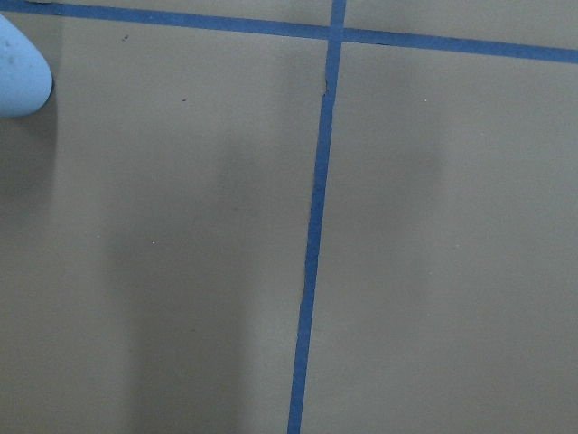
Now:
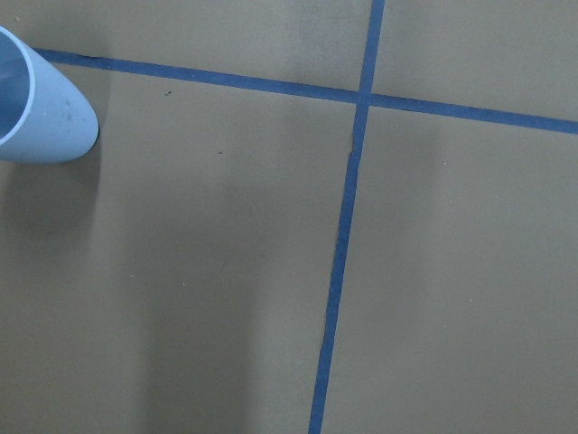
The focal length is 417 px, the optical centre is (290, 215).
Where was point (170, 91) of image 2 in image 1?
[126, 36]
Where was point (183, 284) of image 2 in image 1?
[152, 242]
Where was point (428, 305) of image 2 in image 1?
[413, 252]
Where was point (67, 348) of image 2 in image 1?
[34, 316]
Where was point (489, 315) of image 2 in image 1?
[478, 260]
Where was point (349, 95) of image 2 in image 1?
[319, 31]
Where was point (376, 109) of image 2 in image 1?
[349, 45]
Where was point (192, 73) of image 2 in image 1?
[149, 15]
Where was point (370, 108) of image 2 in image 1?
[343, 44]
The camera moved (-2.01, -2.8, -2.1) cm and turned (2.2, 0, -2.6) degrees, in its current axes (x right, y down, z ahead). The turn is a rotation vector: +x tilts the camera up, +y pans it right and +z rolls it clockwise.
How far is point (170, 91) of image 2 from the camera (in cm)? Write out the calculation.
Match in image 1: (126, 36)
Lens distortion: small
Without the rotation = (126, 36) rotated by (-2.2, 0, 2.6) degrees = (136, 48)
Shift in y = 48 - 91 = -43 px
Pixels from centre = 48 - 215 = -167 px
Depth = (focal length * move down - pixels from centre * move ahead) / shift = (417 * (-2.8) - (-167) * (-2.1)) / (-43) = (-1167.6 - 350.7) / (-43) = -1518.3 / (-43) = 35.3 cm
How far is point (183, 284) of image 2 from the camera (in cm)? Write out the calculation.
Match in image 1: (152, 242)
Lens distortion: small
Without the rotation = (152, 242) rotated by (-2.2, 0, 2.6) degrees = (150, 252)
Shift in x = 150 - 183 = -33 px
Pixels from centre = 150 - 290 = -140 px
Depth = (focal length * move right - pixels from centre * move ahead) / shift = (417 * (-2.01) - (-140) * (-2.1)) / (-33) = (-838.17 - 294) / (-33) = -1132.17 / (-33) = 34.3 cm
